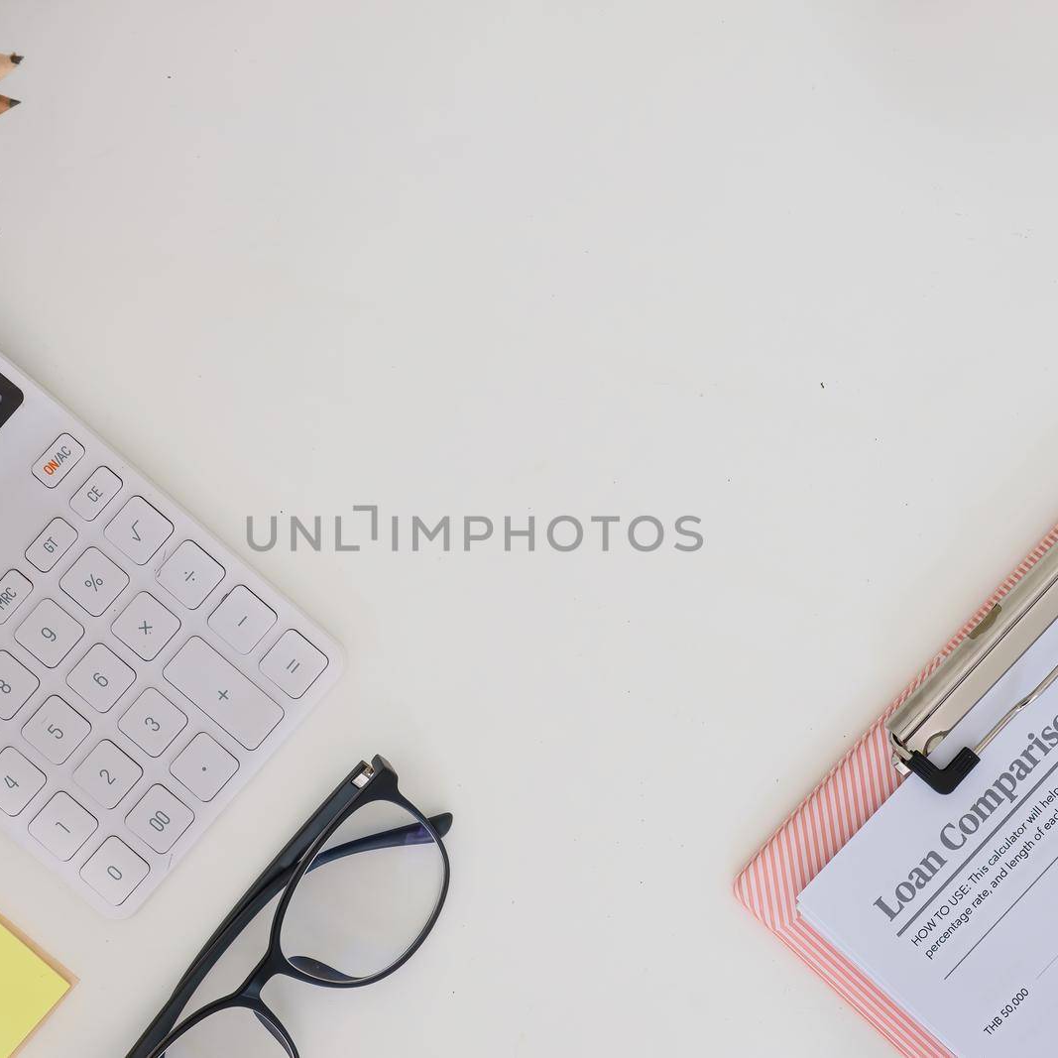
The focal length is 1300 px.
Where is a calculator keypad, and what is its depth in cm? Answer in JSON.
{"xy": [111, 681], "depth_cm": 43.4}
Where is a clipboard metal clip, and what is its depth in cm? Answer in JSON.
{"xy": [1009, 646], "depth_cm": 41.6}
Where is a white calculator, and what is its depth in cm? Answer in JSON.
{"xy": [32, 618], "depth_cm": 43.2}
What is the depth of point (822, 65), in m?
0.440
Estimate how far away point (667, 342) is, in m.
0.443
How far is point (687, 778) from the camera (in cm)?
44.3
